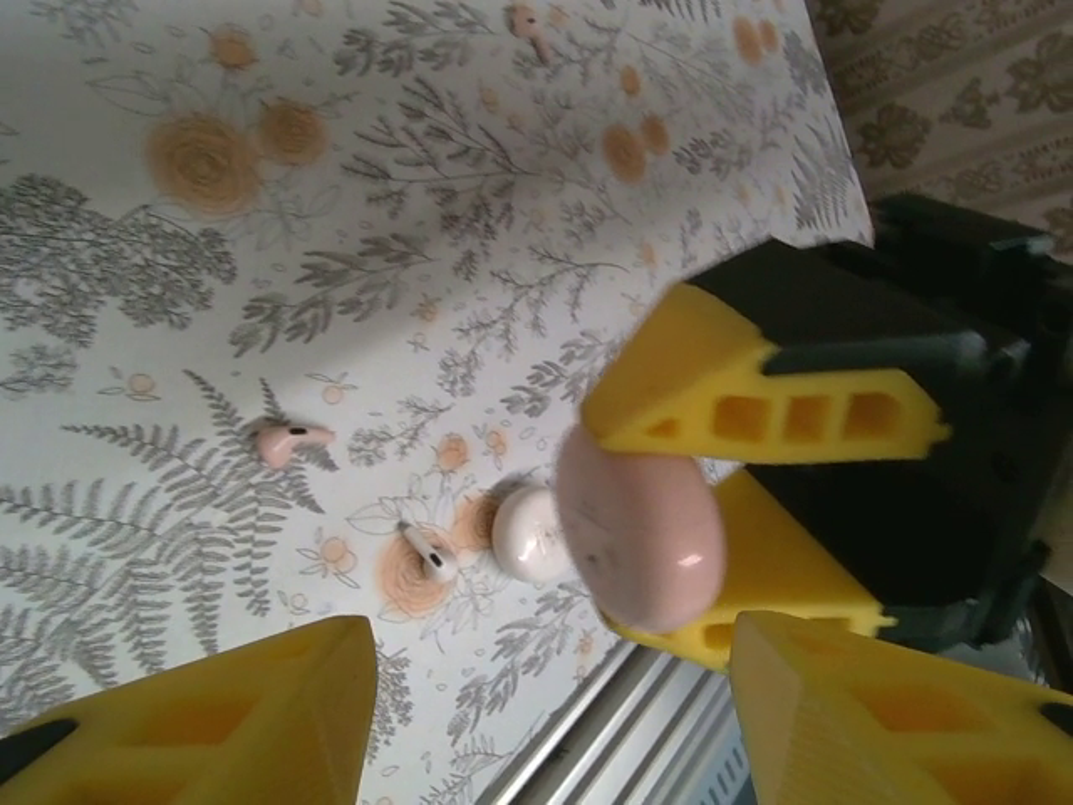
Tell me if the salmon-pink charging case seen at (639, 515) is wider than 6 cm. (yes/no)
No

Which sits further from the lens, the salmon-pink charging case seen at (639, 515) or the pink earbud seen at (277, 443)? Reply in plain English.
Of the pink earbud seen at (277, 443) and the salmon-pink charging case seen at (639, 515), the camera is farther from the pink earbud.

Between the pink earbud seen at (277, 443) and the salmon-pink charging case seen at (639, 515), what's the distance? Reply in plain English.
As the crow flies, the pink earbud seen at (277, 443) to the salmon-pink charging case seen at (639, 515) is 7.2 in.

